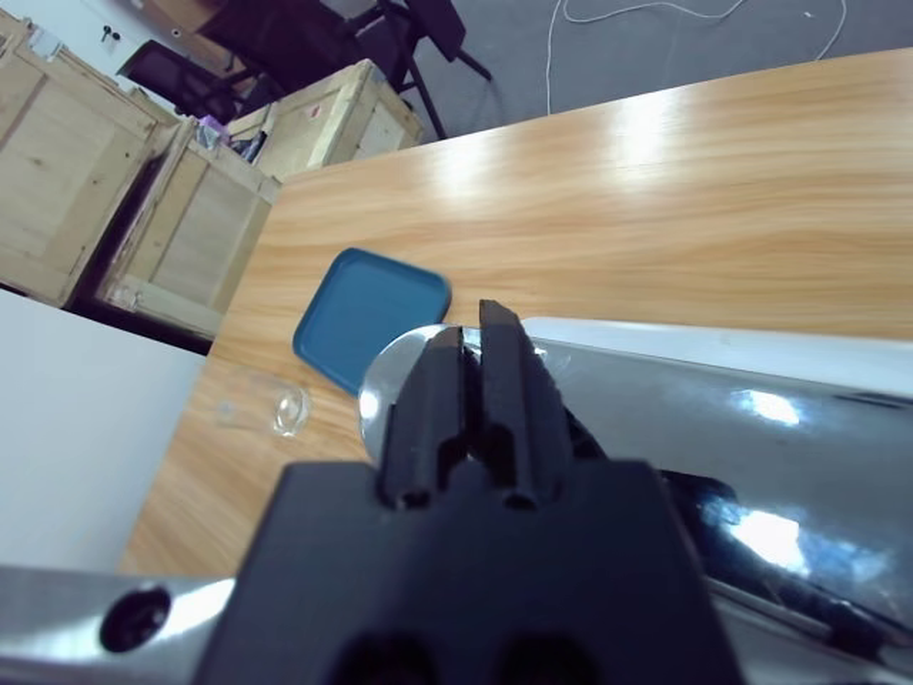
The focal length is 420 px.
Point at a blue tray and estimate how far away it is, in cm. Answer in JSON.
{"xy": [373, 298], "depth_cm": 52.5}
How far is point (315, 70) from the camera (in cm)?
161.1
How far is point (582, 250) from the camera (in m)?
0.388
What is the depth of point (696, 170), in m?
0.353
